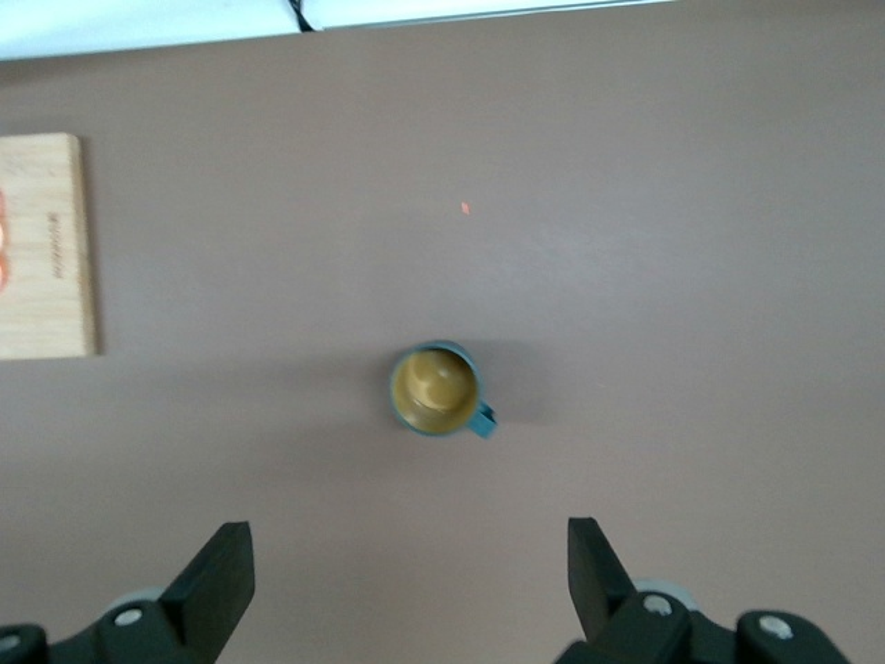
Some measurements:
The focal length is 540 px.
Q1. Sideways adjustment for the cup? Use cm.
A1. right 0.3 centimeters

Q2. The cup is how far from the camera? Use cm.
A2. 55.0 centimeters

